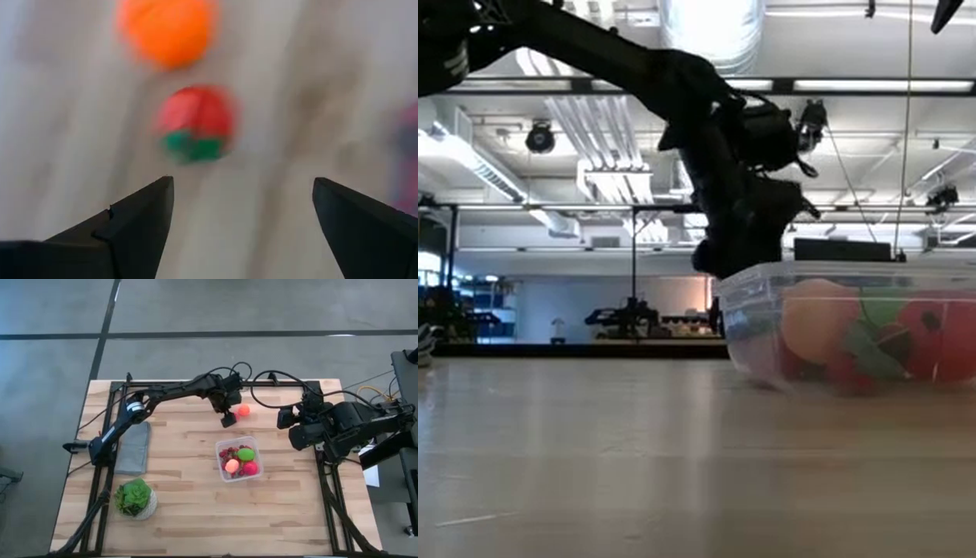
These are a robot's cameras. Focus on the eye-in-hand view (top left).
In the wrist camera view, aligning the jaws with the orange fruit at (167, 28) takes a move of 38 millimeters to the left and 65 millimeters up.
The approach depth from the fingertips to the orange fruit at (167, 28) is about 46 millimeters.
